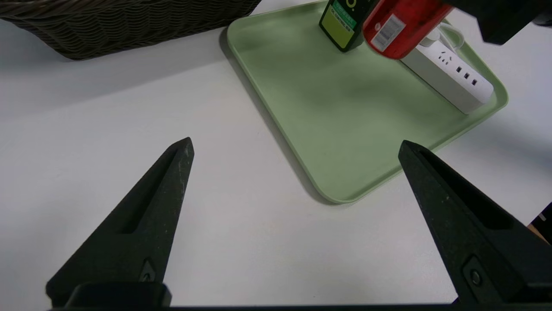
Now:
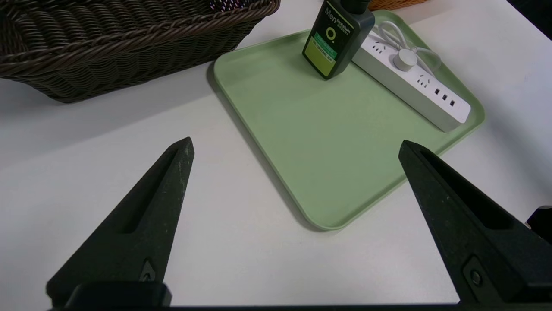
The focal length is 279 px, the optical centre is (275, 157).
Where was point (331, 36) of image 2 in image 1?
[351, 3]
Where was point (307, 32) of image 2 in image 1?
[324, 2]
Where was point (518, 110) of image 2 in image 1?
[543, 95]
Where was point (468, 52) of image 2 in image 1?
hidden
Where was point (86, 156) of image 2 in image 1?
[93, 114]
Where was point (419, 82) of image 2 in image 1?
[440, 58]
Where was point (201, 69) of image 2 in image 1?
[214, 34]
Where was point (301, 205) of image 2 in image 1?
[313, 176]
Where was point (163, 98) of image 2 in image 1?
[173, 61]
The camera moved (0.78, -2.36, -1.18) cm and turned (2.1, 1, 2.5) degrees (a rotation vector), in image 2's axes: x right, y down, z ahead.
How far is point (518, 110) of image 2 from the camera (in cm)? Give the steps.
In image 1: (543, 95)
Lens distortion: small
Without the rotation = (543, 95) rotated by (-2.1, -1, -2.5) degrees = (529, 95)
Shift in y = 95 - 110 = -15 px
Pixels from centre = 95 - 157 = -62 px
Depth = (focal length * move down - pixels from centre * move ahead) / shift = (279 * (-2.36) - (-62) * (-1.18)) / (-15) = (-658.44 - 73.16) / (-15) = -731.6 / (-15) = 48.8 cm
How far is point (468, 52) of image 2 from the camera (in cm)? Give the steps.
In image 1: hidden, so can't triangulate
Depth by eye: about 53.3 cm
